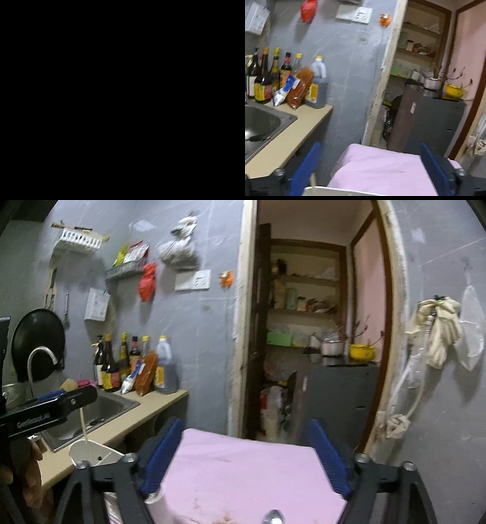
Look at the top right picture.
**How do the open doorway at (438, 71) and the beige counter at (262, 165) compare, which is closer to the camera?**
The beige counter

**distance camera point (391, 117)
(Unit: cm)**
179.3 centimeters

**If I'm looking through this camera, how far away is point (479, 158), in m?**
0.734 meters

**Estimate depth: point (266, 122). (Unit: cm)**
53.5 centimeters

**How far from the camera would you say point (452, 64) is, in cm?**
156.6 centimeters

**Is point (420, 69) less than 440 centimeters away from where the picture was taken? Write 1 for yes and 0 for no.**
1

